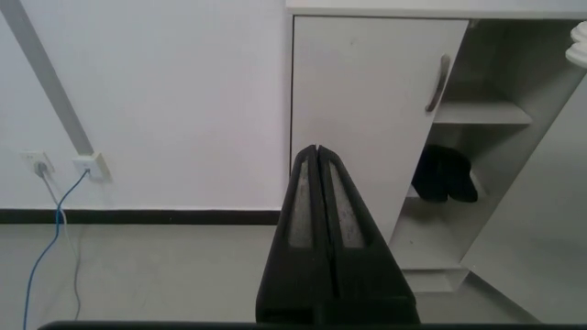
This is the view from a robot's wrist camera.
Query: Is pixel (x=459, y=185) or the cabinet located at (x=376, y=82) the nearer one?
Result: The cabinet located at (x=376, y=82) is nearer.
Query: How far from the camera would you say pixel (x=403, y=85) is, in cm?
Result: Approximately 48.6cm.
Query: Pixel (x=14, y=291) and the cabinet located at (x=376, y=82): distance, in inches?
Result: Close to 47.4in.
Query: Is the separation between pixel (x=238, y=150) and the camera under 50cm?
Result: nope
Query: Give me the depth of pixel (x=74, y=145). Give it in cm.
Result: Approximately 85.9cm.
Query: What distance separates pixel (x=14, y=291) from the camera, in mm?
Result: Estimated at 923mm.
